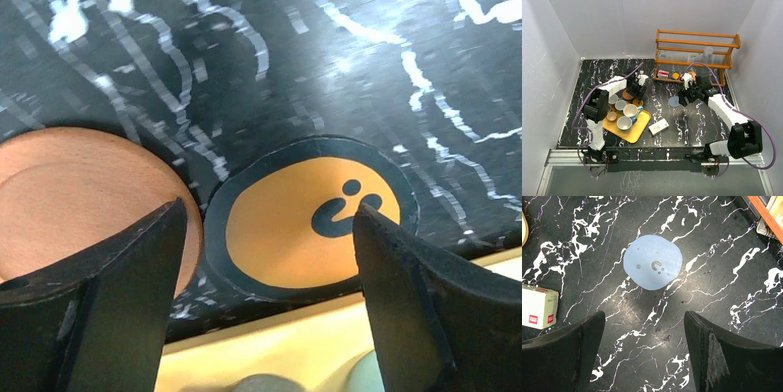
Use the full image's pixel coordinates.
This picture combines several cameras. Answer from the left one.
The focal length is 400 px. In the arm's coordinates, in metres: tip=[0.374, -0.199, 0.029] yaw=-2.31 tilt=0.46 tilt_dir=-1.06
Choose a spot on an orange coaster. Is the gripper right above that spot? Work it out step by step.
Orange coaster: pixel (305, 226)
Going straight down, the gripper lands at: (263, 192)
Error right in the image ≈ 0.018 m
Error up in the image ≈ -0.018 m
Image right, in the arm's axes = (cos(yaw), sin(yaw)) = (cos(-2.31), sin(-2.31)) = (-0.674, -0.739)
Image up, in the arm's axes = (-sin(yaw), cos(yaw)) = (0.739, -0.674)
Move = error right × image right + error up × image up = 0.018 × (-0.674, -0.739) + (-0.018) × (0.739, -0.674) = (-0.025, -0.001) m
Goal = tip + move = (0.374, -0.199) + (-0.025, -0.001) = (0.349, -0.200) m
Length of the move = √((-0.025)² + (-0.001)²) = 0.025 m
Lined up (within 0.02 m)? 0.025 ≥ 0.02, so no
